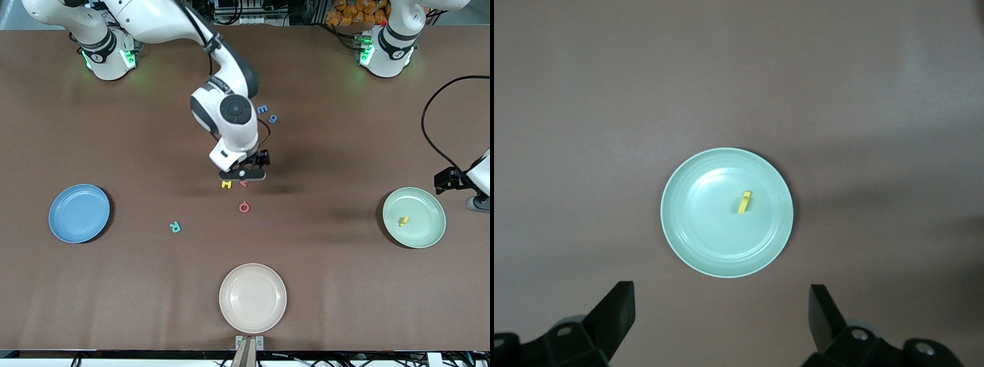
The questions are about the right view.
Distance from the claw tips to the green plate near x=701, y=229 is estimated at 12.2 inches.
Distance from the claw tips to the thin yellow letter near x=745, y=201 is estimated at 11.4 inches.
